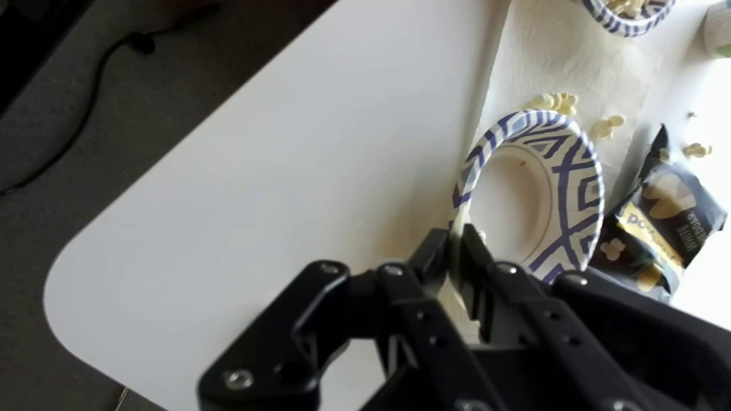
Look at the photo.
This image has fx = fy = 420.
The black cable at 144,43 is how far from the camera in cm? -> roughly 82.7 centimetres
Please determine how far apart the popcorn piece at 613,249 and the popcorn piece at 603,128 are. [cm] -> roughly 10.5 centimetres
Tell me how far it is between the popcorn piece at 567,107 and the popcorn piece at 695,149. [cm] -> roughly 19.9 centimetres
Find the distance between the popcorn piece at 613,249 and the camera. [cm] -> roughly 36.3 centimetres
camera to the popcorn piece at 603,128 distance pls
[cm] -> roughly 36.2 centimetres
